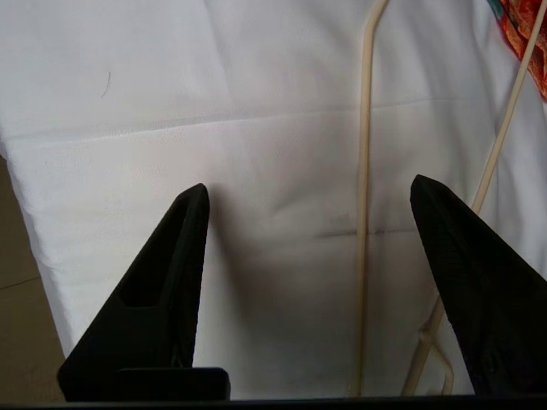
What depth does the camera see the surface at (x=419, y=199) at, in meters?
Roughly 0.119 meters from the viewpoint.
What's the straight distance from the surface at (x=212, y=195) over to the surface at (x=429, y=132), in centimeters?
Roughly 10.5 centimeters.
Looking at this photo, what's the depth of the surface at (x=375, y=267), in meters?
Around 0.154 meters.
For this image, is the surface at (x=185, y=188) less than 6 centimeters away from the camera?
no
